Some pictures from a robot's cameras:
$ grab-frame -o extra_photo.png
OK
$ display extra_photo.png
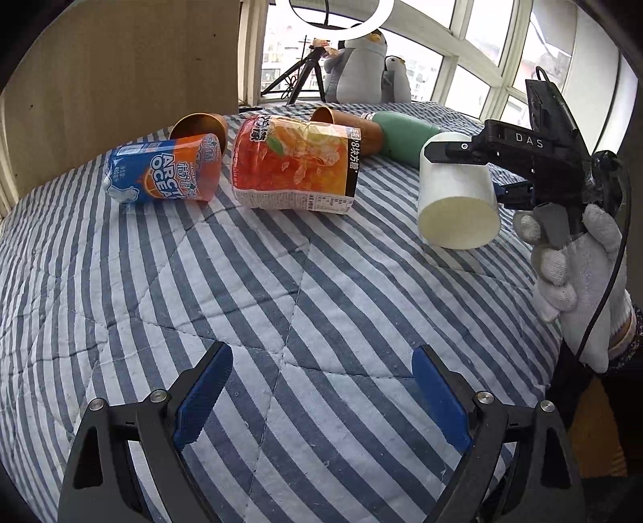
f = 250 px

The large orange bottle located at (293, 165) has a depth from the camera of 6.5 inches.
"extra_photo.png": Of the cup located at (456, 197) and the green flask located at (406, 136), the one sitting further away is the green flask.
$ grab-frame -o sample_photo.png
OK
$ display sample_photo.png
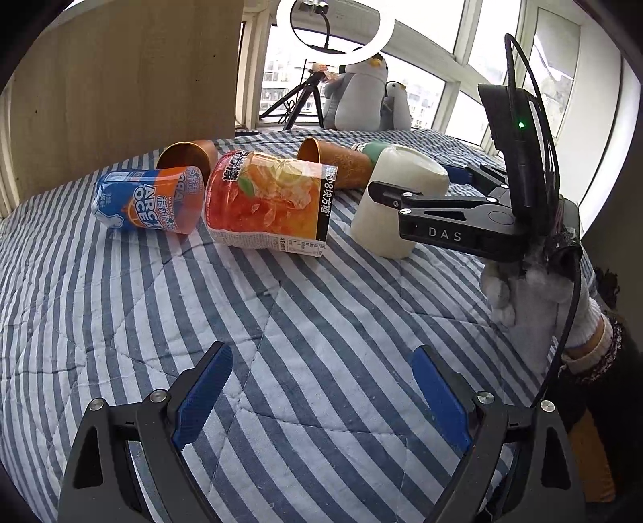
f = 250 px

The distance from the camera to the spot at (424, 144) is 25.3 inches.
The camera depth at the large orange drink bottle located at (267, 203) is 6.6 inches.
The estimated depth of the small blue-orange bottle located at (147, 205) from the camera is 6.9 inches.
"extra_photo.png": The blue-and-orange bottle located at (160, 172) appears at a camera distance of 6.7 inches.
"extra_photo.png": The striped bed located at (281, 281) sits 6.6 inches from the camera.
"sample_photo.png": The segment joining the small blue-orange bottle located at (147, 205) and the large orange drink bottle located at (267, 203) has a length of 4.7 inches.
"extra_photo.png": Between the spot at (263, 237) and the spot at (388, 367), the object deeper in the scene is the spot at (263, 237).
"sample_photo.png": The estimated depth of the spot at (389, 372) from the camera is 6.0 inches.
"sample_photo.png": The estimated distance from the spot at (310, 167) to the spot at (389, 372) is 6.3 inches.
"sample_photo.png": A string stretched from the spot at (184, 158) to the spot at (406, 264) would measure 10.7 inches.
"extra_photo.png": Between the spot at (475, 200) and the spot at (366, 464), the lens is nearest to the spot at (366, 464).
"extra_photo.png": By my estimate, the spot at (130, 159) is 6.3 inches from the camera.
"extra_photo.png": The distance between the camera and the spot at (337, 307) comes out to 6.3 inches.
